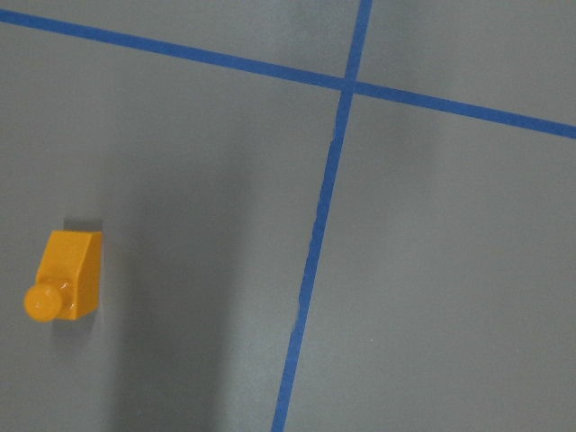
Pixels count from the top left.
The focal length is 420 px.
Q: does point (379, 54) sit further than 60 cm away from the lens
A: no
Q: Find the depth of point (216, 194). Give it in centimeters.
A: I'd estimate 34.1 cm.
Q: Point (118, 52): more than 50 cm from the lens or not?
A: no
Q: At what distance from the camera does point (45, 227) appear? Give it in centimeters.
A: Point (45, 227) sits about 34.0 cm away.
